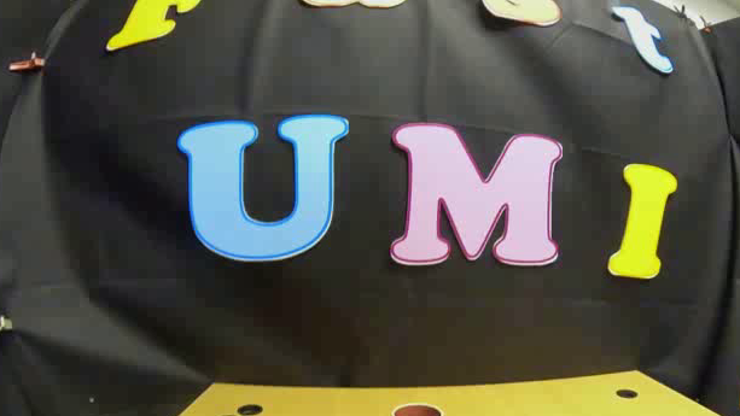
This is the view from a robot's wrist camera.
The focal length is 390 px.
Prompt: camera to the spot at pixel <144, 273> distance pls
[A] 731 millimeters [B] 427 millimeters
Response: [A] 731 millimeters

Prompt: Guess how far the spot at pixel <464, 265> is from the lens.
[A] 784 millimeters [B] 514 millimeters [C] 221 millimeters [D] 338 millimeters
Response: [A] 784 millimeters

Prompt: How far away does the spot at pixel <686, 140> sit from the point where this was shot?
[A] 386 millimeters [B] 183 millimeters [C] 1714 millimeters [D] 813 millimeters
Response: [D] 813 millimeters

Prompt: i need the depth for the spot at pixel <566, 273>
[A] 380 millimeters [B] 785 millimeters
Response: [B] 785 millimeters

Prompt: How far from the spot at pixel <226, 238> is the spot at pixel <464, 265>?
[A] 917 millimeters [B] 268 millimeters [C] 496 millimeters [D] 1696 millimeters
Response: [C] 496 millimeters

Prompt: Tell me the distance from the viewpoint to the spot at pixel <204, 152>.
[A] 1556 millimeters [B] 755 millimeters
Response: [B] 755 millimeters

